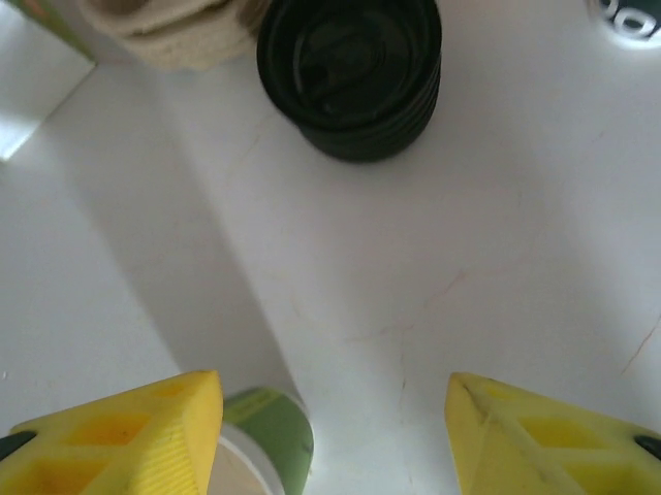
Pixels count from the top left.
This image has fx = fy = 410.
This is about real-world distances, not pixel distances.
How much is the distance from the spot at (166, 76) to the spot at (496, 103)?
About 23.3 centimetres
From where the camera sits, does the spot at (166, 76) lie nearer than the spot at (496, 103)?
Nope
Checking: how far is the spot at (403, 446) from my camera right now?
About 24.7 centimetres
